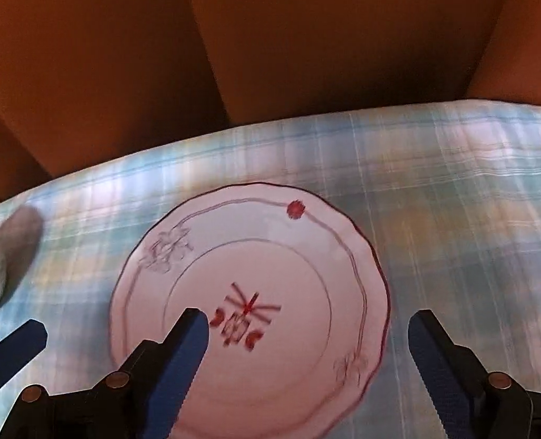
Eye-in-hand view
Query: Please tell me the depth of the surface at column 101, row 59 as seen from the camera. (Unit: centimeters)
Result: about 23.1 centimeters
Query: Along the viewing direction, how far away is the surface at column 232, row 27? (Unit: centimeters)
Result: about 20.4 centimeters
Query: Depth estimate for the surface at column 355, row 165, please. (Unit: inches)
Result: about 10.0 inches
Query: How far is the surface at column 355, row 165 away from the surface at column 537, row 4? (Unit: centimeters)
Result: about 21.6 centimeters
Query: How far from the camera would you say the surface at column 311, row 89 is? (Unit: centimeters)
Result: about 26.4 centimeters
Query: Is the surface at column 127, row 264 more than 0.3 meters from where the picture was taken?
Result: no
